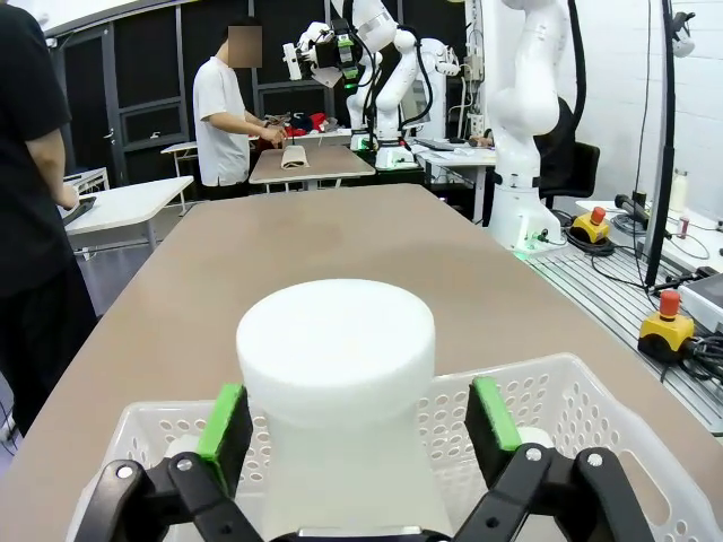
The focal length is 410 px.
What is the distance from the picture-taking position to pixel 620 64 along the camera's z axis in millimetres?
2320

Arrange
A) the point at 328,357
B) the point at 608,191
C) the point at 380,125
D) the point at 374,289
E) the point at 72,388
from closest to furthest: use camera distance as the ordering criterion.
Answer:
the point at 328,357 < the point at 374,289 < the point at 72,388 < the point at 380,125 < the point at 608,191

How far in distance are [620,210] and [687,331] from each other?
2.484ft

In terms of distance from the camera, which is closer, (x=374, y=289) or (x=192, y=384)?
(x=374, y=289)

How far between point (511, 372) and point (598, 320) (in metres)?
0.55

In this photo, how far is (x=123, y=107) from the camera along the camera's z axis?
4.02 meters

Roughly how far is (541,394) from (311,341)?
0.20 metres

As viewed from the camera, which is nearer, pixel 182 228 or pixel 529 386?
pixel 529 386

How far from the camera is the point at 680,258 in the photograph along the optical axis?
2.585 feet

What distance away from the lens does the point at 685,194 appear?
1.14m

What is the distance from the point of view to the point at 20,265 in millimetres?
675

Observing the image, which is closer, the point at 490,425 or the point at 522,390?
the point at 490,425

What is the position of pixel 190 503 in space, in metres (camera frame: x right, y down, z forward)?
(-0.039, 0.052, 0.079)

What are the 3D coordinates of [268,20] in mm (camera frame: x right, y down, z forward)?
(-1016, -2879, 3864)

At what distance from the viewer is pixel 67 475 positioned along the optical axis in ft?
0.75

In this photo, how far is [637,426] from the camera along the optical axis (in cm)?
17.8

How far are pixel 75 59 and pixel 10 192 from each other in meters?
4.77

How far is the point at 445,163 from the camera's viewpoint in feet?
6.49

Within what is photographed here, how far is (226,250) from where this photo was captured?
25.95 inches

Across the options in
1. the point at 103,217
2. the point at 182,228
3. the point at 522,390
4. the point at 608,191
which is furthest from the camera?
the point at 608,191

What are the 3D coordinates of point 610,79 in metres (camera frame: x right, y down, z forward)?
(1.942, -1.537, 2.472)

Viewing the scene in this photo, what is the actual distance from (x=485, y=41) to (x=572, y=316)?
4844mm

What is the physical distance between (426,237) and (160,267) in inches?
17.36
